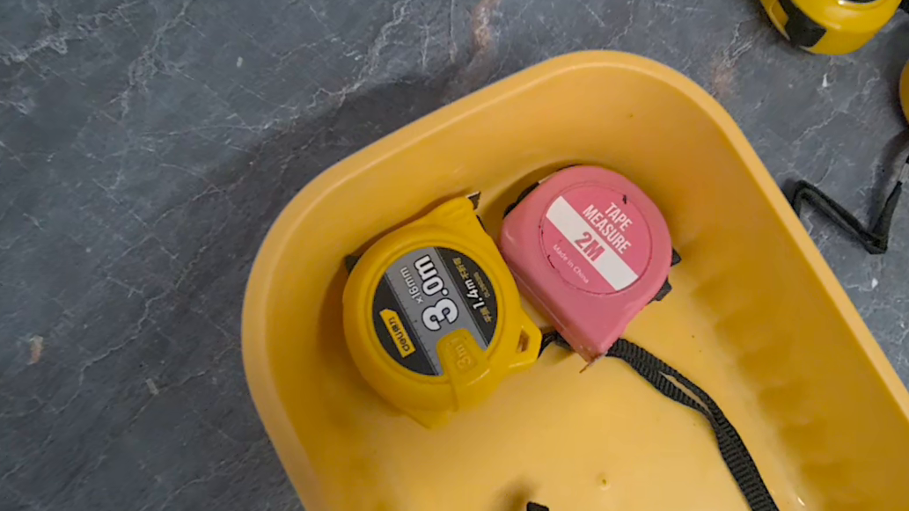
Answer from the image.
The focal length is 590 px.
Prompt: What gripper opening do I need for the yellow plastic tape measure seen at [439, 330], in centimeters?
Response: It's about 5.7 centimeters across.

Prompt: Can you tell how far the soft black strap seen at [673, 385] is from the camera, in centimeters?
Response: 23.2 centimeters.

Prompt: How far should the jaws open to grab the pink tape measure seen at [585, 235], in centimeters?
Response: roughly 5.9 centimeters

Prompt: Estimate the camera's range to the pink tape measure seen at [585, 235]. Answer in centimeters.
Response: It's 21.7 centimeters away.

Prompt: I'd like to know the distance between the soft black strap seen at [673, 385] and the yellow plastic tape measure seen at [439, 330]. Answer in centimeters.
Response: Looks like 9.8 centimeters.

